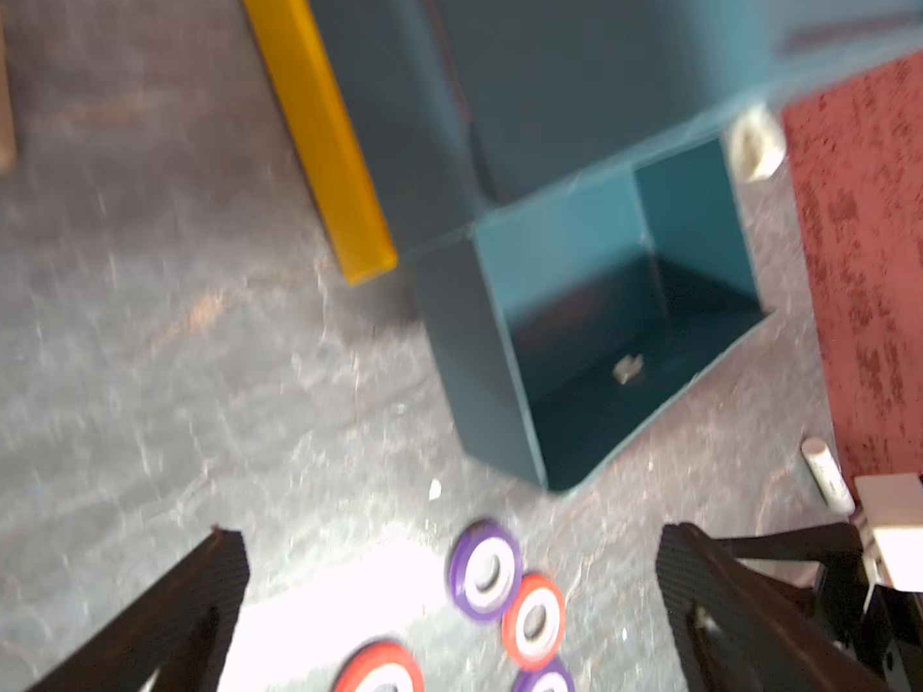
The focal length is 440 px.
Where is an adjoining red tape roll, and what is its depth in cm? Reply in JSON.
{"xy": [382, 666], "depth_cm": 24.9}
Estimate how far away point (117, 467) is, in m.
0.202
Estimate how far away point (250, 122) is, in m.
0.247
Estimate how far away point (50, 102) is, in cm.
20.3
